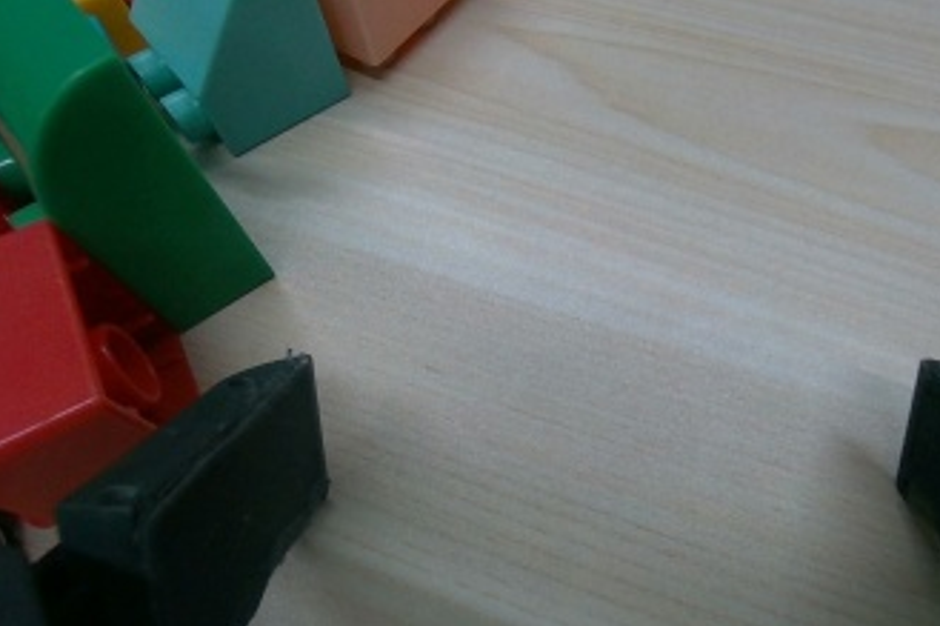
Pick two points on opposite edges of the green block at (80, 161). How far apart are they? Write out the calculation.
Actual size ~ 1.8 cm
Edges: (36, 193), (155, 109)
Apparent size = sqrt((155 - 36)**2 + (193 - 109)**2) = 146 px
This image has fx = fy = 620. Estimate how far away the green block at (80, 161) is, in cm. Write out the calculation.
Distance from the camera = focal length * actual size / apparent size = 620 * 1.8 / 146 = 7.6 cm
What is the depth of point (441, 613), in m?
0.089
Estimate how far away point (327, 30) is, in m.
0.131
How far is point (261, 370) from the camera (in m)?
0.078
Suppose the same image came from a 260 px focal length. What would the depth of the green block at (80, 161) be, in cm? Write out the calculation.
Distance from the camera = focal length * actual size / apparent size = 260 * 1.8 / 146 = 3.2 cm
